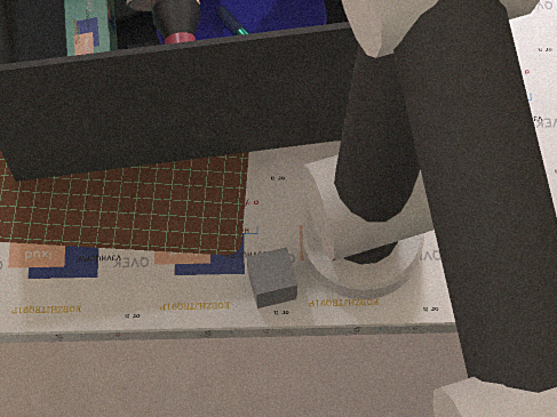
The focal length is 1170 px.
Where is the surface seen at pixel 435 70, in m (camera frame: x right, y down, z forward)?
(0.091, -0.080, 0.681)

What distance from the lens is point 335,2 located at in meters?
1.328

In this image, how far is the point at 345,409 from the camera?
176.3 centimetres

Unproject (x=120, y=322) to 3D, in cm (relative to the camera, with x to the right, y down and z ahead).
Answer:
(-15.8, 11.5, 117.6)

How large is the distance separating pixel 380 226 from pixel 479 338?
1.320 ft

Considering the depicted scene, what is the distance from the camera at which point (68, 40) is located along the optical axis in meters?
1.229

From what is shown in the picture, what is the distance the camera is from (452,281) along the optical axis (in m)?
0.686

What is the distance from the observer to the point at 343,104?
1.188 meters

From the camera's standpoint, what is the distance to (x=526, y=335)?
657 mm

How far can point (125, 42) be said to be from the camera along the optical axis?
51.44 inches

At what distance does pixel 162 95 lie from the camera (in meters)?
1.120

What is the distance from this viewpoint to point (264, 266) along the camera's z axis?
1.156 meters

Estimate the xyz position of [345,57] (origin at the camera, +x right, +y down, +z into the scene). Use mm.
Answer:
(63, -142, 1105)
